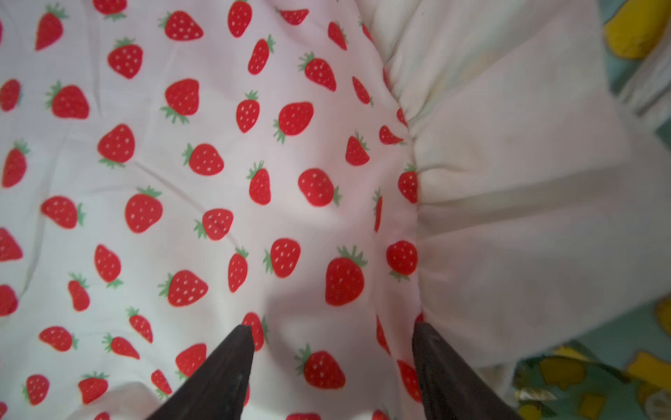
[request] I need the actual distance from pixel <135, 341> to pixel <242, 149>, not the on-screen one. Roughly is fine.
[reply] 0.12 m
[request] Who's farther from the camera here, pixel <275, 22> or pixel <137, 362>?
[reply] Pixel <137, 362>
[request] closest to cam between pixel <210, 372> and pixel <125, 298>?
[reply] Pixel <210, 372>
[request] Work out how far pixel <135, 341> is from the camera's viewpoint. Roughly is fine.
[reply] 0.13 m
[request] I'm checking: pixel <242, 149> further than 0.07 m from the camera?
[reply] Yes
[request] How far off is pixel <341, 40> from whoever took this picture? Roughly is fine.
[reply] 0.11 m
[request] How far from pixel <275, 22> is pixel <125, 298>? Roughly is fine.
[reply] 0.15 m
